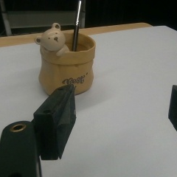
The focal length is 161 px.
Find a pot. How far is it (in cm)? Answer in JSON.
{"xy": [66, 69], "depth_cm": 21.7}
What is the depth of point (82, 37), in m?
0.256
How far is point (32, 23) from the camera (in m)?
1.516
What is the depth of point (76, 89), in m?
0.246
